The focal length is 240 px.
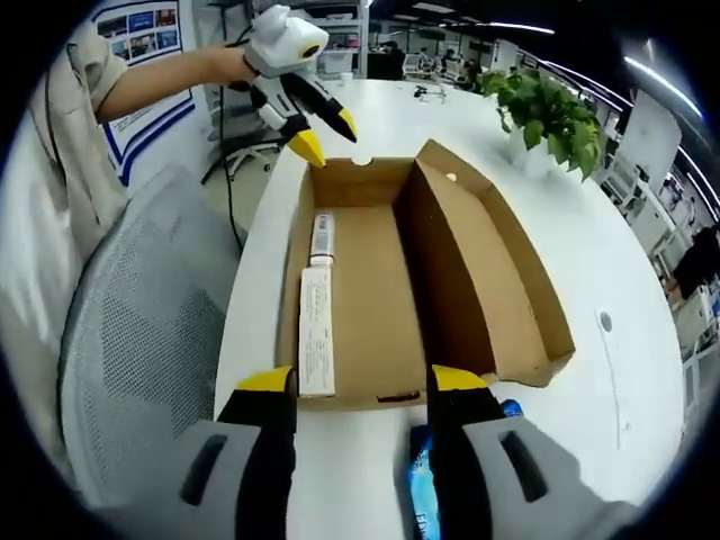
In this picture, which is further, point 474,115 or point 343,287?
point 474,115

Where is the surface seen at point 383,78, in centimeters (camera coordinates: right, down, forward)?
(25.0, -211.8, 205.0)

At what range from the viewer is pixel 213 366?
10.04 inches

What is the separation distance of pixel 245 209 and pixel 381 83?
126.5cm

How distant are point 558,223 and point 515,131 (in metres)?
0.274

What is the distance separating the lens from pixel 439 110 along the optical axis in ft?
2.503

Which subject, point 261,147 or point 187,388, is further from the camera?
point 261,147

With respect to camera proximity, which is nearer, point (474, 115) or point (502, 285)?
point (502, 285)

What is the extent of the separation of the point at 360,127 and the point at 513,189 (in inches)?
17.20

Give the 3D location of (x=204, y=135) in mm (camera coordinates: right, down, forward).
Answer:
(-1454, -1211, 1598)

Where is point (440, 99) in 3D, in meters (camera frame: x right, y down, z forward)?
(0.373, -0.781, 0.867)

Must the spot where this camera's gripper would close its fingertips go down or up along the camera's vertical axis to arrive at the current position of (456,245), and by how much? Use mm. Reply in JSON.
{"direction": "up", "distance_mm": 74}

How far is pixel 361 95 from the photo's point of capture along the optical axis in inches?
34.35

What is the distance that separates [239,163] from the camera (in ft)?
5.952

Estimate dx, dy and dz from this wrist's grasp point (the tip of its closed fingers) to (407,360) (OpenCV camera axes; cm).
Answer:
(3.7, 4.3, 10.2)

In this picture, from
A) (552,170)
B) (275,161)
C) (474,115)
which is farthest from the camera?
(275,161)

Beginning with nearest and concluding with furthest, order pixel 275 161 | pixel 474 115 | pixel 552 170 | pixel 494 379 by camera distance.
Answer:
pixel 494 379 < pixel 552 170 < pixel 474 115 < pixel 275 161

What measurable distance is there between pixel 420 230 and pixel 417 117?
61.1 cm

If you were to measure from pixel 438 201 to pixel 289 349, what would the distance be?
0.691 ft

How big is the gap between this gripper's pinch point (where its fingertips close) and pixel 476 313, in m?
0.098

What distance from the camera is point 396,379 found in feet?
0.713

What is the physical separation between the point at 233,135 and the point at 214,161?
57.8 cm

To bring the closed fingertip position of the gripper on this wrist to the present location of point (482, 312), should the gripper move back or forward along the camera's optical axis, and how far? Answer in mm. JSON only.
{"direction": "forward", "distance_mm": 41}

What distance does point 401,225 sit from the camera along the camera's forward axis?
13.54 inches

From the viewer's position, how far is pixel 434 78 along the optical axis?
161.94 inches

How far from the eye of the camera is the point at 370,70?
193.0 cm

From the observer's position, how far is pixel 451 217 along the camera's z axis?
0.796 feet
